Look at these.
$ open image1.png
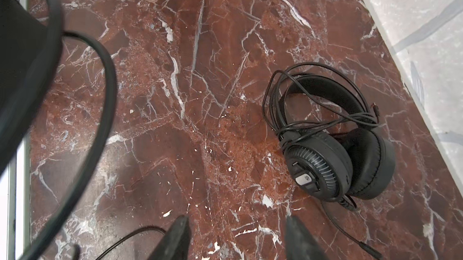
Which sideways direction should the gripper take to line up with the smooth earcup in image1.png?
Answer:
right
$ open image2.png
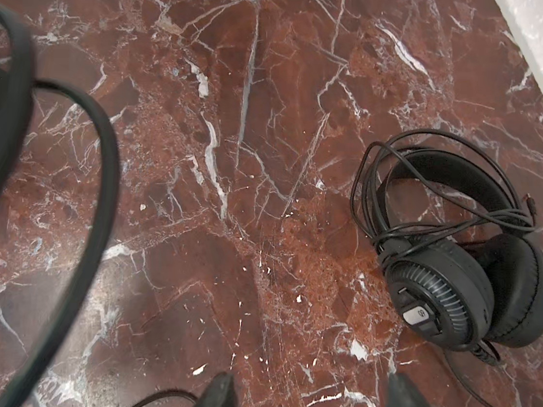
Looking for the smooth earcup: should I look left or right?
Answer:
right
